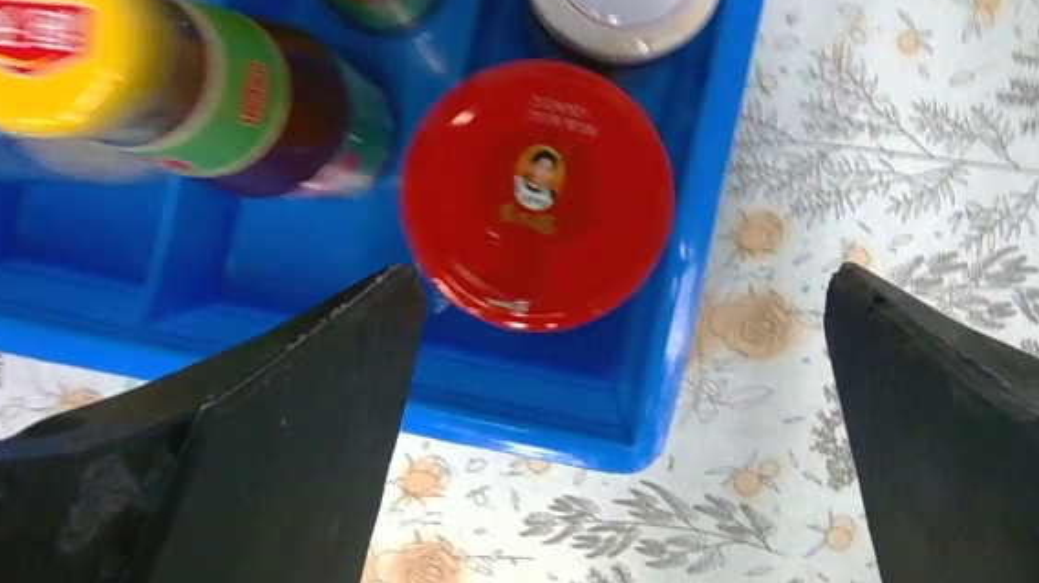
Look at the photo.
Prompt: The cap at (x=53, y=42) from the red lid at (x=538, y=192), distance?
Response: 0.099 m

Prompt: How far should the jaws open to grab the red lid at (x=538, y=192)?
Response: 0.066 m

